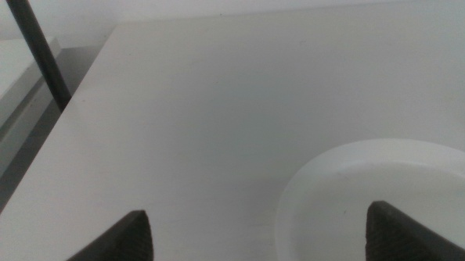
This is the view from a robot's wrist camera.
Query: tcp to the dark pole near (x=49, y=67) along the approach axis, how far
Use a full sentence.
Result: The forward offset of the dark pole near (x=49, y=67) from the gripper's fingertips along the gripper's pointing direction is 11.5 in.
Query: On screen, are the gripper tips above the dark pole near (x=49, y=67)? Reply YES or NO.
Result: NO.
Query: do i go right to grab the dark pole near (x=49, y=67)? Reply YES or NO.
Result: NO
